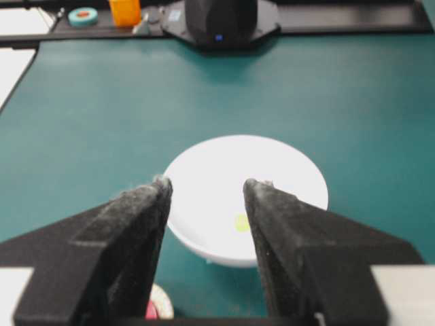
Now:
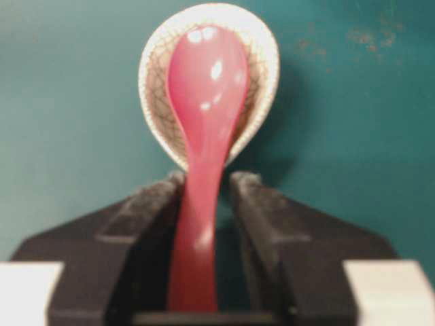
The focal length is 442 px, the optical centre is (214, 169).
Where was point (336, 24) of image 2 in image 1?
[221, 295]
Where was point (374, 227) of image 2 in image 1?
out of view
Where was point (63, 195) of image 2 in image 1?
out of view
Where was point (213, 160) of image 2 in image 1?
out of view
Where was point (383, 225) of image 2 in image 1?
out of view
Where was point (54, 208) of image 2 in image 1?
out of view
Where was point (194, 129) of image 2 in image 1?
out of view
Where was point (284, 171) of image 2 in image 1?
out of view
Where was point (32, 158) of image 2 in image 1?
out of view
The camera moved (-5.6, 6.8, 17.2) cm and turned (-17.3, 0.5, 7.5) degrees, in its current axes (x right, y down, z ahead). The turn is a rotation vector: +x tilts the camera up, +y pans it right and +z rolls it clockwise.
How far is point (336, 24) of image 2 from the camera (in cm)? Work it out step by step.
In image 1: (221, 295)
Lens distortion: small
Corrected for the turn = (221, 295) rotated by (17.3, -0.5, -7.5) degrees = (224, 157)
Shift in y = 157 − 24 = 133 px
Pixels from centre = 157 − 169 = -12 px
Depth = (focal length × move down − pixels from centre × move ahead) / shift = (442 × 6.8 − (-12) × 17.2) / 133 = (3005.6 − (-206.4)) / 133 = 3212 / 133 = 24.2 cm
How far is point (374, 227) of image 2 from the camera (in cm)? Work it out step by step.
In image 1: out of view, so can't triangulate
Depth ≈ 18.4 cm
